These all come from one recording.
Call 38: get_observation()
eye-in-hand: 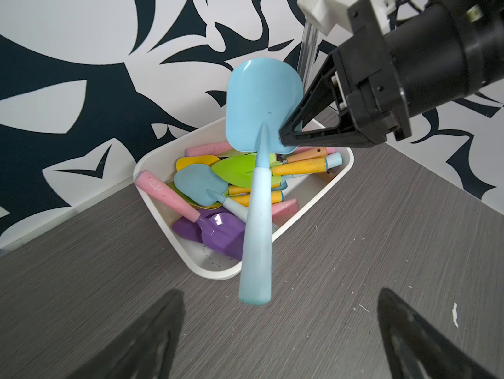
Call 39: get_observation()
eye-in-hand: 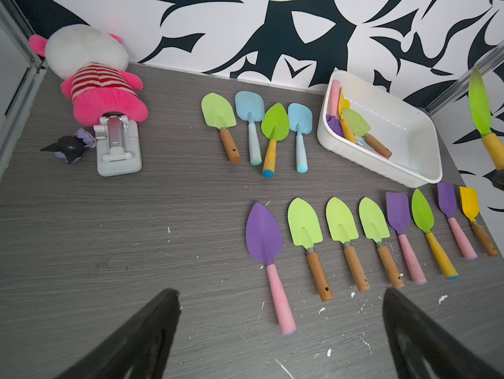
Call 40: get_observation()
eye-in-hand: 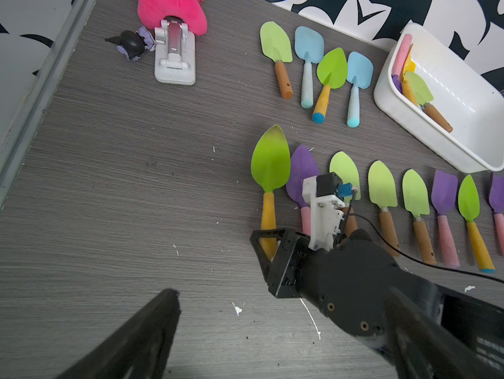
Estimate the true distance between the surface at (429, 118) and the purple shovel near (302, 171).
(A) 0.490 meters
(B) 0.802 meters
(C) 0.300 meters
(C) 0.300 meters
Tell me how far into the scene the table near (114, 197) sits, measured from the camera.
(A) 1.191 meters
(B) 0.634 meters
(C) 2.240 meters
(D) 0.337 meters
(D) 0.337 meters
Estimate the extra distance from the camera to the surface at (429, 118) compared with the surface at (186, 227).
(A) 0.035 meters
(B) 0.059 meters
(B) 0.059 meters
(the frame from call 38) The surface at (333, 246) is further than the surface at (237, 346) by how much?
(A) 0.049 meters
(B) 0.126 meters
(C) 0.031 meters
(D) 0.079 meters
(D) 0.079 meters
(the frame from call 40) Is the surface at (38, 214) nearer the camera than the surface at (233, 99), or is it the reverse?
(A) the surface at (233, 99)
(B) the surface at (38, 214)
(B) the surface at (38, 214)
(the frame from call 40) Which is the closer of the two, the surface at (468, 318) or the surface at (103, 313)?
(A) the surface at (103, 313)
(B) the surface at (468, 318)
(B) the surface at (468, 318)
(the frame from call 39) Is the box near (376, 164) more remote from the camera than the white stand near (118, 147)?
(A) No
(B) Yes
(B) Yes
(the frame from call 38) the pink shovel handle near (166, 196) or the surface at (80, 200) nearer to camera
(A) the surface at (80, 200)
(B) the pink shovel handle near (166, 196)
(B) the pink shovel handle near (166, 196)
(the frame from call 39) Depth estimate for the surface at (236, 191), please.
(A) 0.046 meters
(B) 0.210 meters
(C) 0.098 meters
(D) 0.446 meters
(D) 0.446 meters
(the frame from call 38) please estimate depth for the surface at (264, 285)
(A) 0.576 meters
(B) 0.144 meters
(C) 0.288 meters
(B) 0.144 meters
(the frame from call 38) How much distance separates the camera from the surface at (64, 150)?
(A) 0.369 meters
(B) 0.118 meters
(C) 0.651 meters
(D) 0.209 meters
(A) 0.369 meters
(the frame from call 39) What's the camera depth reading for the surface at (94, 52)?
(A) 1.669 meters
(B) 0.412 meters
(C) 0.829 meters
(B) 0.412 meters
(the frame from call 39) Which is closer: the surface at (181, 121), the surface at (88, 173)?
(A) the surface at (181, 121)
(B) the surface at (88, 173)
(B) the surface at (88, 173)
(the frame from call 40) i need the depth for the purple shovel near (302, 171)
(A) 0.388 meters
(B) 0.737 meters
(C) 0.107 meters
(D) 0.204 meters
(A) 0.388 meters
